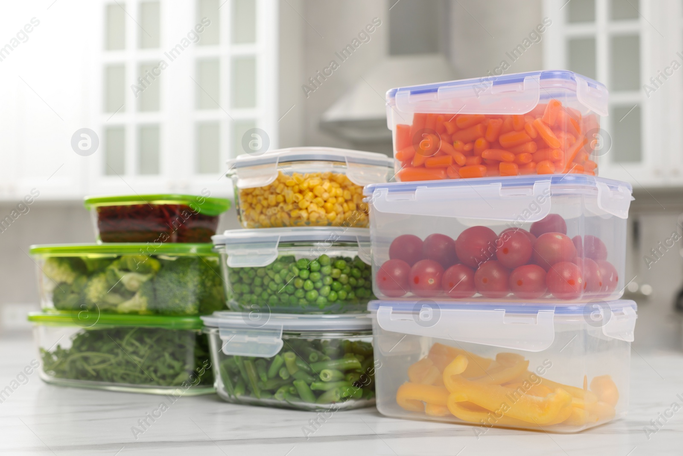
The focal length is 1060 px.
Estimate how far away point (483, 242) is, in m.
0.813
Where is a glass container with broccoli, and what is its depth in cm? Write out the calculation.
Pixel: (129, 279)
Edges: (38, 275), (221, 281)
Size in pixels = sqrt((221 - 38)^2 + (281 - 275)^2) = 183 px
Physical size: about 17.0 cm
Distance = focal length * physical size / size in pixels = 1060 * 17.0 / 183 = 98.5 cm
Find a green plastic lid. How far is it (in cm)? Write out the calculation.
Pixel: (123, 249)
Edges: (29, 250), (211, 247)
Size in pixels = sqrt((211 - 29)^2 + (250 - 247)^2) = 182 px
Physical size: about 16.9 cm
Distance = focal length * physical size / size in pixels = 1060 * 16.9 / 182 = 98.4 cm
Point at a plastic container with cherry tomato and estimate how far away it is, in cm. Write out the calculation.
Pixel: (500, 238)
Edges: (371, 240), (625, 238)
Size in pixels = sqrt((625 - 371)^2 + (240 - 238)^2) = 254 px
Physical size: about 19.6 cm
Distance = focal length * physical size / size in pixels = 1060 * 19.6 / 254 = 81.8 cm
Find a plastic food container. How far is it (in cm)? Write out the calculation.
Pixel: (503, 363)
Edges: (376, 360), (628, 366)
Size in pixels = sqrt((628 - 376)^2 + (366 - 360)^2) = 252 px
Physical size: about 19.4 cm
Distance = focal length * physical size / size in pixels = 1060 * 19.4 / 252 = 81.6 cm
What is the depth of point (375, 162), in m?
0.931
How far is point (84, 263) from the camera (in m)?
1.005
